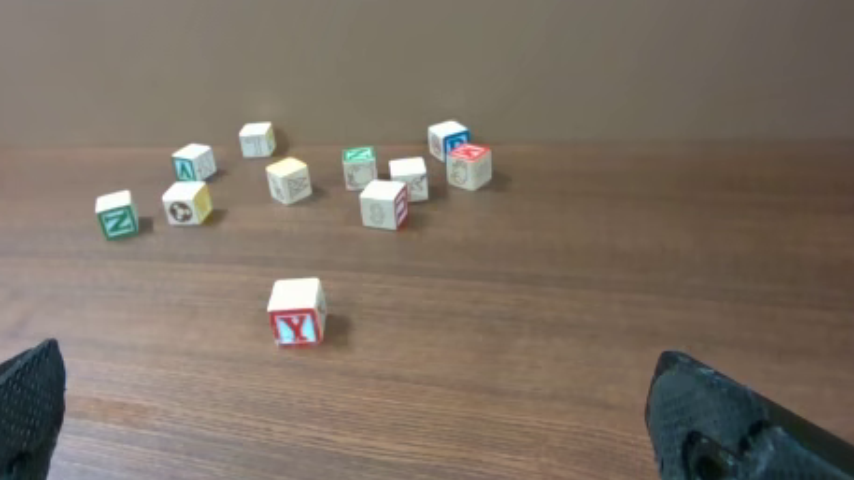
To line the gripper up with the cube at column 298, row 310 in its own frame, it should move 38 millimeters left and 171 millimeters down.
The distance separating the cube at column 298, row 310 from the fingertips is 290 millimeters.
